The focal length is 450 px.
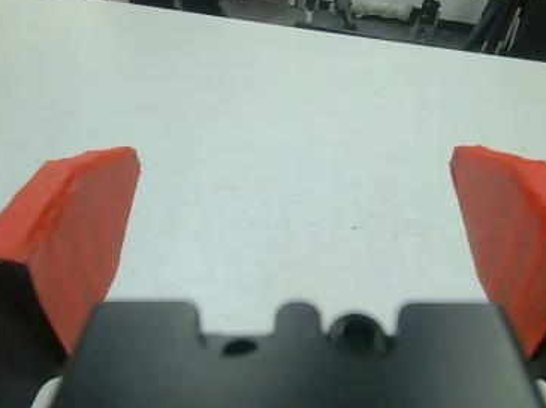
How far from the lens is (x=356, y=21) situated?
11.078 feet

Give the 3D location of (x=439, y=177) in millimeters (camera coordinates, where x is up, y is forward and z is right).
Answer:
(20, 334, 126)

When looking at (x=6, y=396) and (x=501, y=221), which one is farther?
(x=501, y=221)

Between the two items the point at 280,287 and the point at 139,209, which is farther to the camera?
the point at 139,209

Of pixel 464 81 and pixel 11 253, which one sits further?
pixel 464 81

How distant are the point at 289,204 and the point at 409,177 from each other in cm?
10.0

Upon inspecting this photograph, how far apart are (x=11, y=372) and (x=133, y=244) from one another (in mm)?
181

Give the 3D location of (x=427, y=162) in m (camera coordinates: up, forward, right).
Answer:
(0.034, 0.352, 0.124)

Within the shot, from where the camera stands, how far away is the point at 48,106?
0.383m

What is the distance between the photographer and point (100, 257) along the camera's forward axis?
10.0 cm

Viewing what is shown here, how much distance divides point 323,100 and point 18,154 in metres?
0.263

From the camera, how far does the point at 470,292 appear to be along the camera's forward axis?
24.0 centimetres

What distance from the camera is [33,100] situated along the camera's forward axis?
39.0 cm

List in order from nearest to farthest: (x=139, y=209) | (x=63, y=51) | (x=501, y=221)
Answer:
(x=501, y=221) → (x=139, y=209) → (x=63, y=51)

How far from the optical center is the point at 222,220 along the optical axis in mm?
278

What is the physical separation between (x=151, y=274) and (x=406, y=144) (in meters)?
0.239

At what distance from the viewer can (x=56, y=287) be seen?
82 mm

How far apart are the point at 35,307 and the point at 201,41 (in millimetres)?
528

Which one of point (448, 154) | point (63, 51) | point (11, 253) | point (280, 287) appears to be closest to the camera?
point (11, 253)

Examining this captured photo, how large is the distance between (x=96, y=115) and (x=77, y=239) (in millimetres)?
316

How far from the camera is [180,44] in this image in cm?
53.8

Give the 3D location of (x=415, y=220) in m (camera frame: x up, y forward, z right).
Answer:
(-0.011, 0.290, 0.094)

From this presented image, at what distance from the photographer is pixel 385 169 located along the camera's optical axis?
1.105ft
